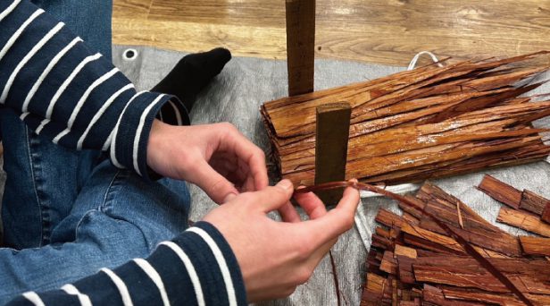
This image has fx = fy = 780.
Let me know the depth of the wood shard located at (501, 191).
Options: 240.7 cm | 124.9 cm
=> 124.9 cm
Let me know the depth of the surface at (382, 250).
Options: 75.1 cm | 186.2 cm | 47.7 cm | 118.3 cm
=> 118.3 cm
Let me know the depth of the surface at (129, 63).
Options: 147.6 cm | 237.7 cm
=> 147.6 cm
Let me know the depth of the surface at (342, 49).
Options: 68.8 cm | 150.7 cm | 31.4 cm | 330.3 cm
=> 150.7 cm
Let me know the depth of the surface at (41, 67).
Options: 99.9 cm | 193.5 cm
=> 99.9 cm
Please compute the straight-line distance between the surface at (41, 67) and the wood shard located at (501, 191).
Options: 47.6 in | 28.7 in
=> 28.7 in
